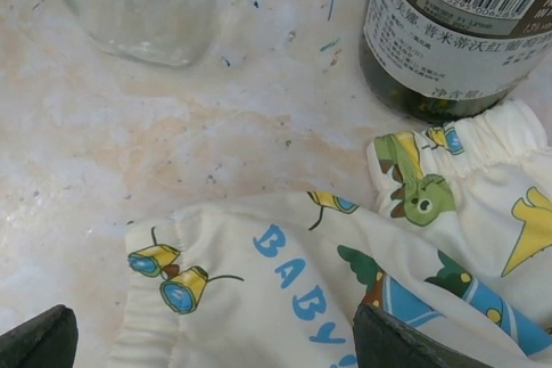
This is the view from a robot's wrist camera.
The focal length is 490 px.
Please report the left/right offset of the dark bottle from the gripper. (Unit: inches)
right by 3.0

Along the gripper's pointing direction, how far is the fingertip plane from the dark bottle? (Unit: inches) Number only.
2.7

